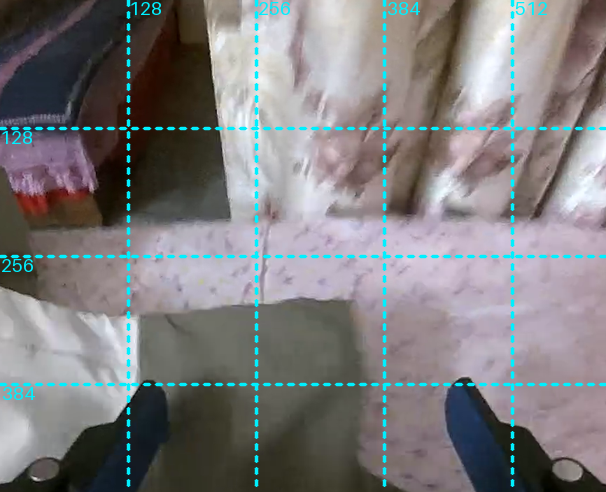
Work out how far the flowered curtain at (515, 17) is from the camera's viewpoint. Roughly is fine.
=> 162mm.
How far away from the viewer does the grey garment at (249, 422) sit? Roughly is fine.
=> 142mm.
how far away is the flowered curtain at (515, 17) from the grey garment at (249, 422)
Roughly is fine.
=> 206mm.
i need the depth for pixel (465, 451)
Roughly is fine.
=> 92mm.
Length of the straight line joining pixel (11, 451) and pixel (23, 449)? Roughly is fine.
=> 6mm.
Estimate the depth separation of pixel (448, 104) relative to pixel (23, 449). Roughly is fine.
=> 88mm.
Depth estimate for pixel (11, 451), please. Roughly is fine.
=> 119mm.
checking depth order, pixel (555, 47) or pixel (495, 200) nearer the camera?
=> Pixel (555, 47).
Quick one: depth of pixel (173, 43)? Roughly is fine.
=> 1893mm.
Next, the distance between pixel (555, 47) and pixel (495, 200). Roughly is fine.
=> 101mm.
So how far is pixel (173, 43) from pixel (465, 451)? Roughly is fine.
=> 2194mm.
